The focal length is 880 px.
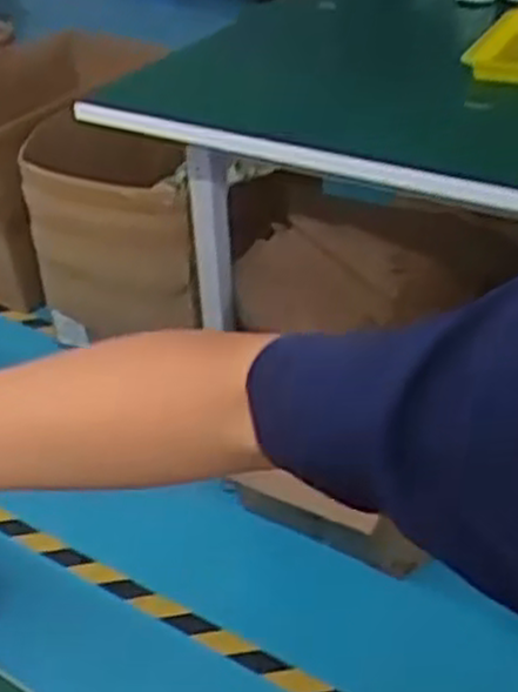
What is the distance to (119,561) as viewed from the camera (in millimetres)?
1465

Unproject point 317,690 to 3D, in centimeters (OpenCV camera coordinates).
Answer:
(9.0, 51.9, 127.2)

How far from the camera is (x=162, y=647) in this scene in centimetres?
133.3

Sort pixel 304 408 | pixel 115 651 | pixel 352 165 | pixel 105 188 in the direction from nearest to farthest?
1. pixel 304 408
2. pixel 352 165
3. pixel 115 651
4. pixel 105 188

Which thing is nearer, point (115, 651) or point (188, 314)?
point (115, 651)

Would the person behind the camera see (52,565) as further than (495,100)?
Yes

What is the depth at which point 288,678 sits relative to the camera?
50.87 inches

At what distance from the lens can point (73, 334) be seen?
197.0cm

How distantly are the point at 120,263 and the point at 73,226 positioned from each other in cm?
11.0

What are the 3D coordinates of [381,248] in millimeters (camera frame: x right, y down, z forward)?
(161, -124, 1211)

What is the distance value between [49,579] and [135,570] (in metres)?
0.14

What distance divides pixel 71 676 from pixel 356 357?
99.6cm

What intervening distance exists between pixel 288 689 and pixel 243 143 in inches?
30.56

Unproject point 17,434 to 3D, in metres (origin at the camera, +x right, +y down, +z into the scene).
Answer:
(-0.133, 0.048, 0.478)

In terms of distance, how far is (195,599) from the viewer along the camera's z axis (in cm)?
139.5

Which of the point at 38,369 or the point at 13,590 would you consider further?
the point at 13,590

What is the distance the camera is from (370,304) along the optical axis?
123.0 cm

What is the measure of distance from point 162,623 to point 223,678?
14.8 centimetres

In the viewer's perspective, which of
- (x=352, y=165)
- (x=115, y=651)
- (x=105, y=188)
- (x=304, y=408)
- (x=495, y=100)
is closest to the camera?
(x=304, y=408)

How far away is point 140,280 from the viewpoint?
1746mm

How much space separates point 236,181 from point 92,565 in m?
0.76

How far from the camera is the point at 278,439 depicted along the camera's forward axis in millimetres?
470

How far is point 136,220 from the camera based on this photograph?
5.679ft
